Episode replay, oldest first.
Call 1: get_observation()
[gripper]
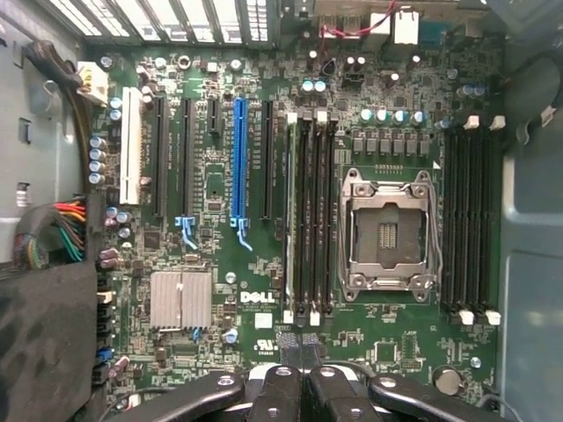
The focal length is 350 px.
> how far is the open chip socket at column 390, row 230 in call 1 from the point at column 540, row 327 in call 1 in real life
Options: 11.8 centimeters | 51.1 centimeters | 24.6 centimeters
11.8 centimeters
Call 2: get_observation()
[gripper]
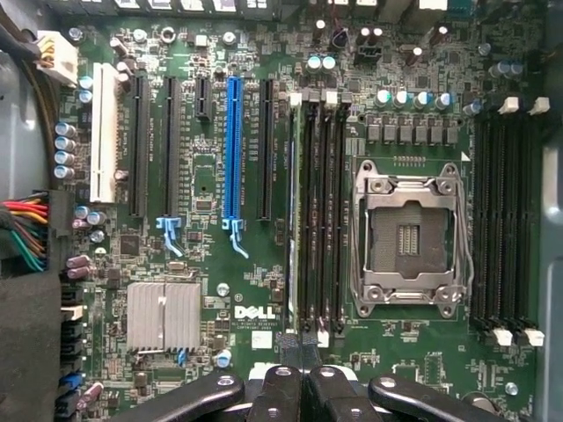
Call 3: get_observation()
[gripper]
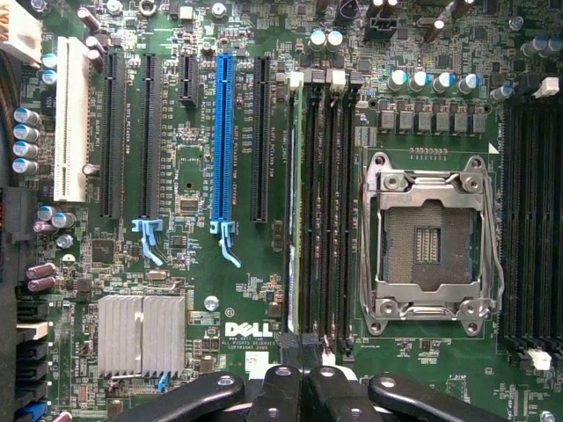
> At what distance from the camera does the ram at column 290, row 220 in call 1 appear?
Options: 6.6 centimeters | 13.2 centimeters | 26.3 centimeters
26.3 centimeters
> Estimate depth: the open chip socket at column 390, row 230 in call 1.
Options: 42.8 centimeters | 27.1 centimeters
27.1 centimeters
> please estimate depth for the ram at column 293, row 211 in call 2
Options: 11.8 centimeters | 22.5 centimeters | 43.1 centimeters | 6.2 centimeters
22.5 centimeters
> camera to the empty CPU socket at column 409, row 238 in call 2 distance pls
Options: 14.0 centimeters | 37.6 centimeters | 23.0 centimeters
23.0 centimeters
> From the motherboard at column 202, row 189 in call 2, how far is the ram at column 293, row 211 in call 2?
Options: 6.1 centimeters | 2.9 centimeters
6.1 centimeters
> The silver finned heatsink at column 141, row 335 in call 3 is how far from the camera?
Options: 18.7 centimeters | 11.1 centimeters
18.7 centimeters
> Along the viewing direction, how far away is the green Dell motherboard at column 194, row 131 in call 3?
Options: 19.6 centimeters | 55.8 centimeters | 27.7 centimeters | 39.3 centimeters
19.6 centimeters
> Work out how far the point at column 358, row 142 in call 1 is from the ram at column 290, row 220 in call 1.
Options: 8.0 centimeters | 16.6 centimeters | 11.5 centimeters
8.0 centimeters
